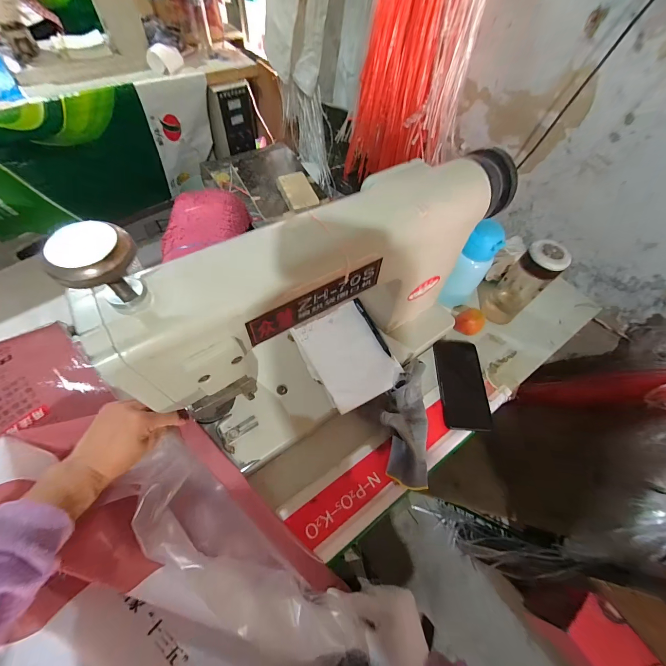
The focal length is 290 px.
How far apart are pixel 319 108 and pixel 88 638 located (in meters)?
1.442

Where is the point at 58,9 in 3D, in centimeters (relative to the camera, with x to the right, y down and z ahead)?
(-133.4, -157.2, 142.4)

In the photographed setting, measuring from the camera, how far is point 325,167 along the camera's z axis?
4.102ft

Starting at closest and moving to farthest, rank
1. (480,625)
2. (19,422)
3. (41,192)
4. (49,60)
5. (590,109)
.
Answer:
1. (19,422)
2. (590,109)
3. (480,625)
4. (49,60)
5. (41,192)

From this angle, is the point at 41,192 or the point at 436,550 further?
the point at 41,192

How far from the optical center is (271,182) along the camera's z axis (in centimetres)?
124.1

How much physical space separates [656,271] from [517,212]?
319 millimetres

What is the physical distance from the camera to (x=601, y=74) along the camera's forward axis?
1.809ft

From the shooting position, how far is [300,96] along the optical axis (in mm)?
1165

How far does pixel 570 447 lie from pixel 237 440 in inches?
32.78

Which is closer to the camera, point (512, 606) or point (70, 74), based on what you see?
point (512, 606)

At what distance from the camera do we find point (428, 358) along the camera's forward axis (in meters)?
0.558

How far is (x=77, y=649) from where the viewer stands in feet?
0.975

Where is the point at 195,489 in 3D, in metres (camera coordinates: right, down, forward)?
(-0.175, 0.200, 0.374)

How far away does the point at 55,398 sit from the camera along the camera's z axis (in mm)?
447

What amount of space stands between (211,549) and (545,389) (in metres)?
0.908

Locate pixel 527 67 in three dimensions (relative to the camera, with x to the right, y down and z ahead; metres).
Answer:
(0.417, -0.571, 0.630)

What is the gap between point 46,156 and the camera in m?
1.067

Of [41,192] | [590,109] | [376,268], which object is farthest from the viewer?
[41,192]

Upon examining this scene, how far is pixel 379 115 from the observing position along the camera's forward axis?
778 mm

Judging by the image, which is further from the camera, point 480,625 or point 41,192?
point 41,192

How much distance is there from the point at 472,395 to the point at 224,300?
46.2 cm

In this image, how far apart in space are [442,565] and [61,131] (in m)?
1.936
